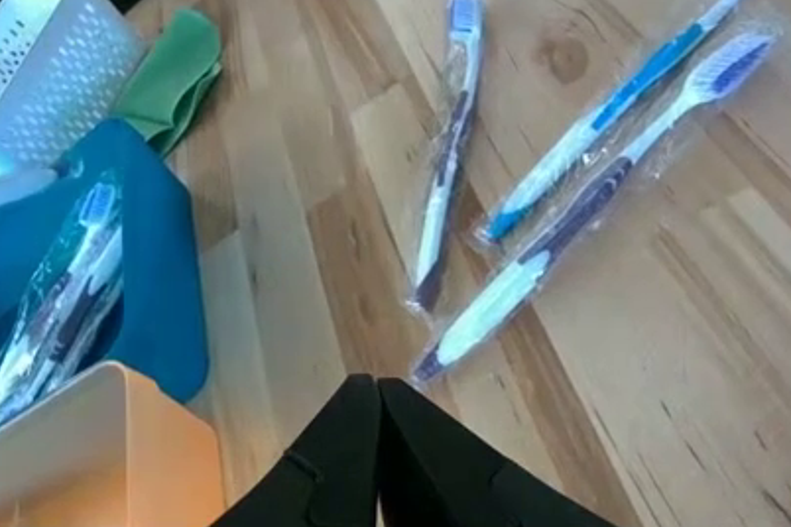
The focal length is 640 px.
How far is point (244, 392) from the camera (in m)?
0.327
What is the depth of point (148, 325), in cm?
31.0
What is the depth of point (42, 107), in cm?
50.2
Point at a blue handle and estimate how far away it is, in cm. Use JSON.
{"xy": [677, 48], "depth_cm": 26.3}
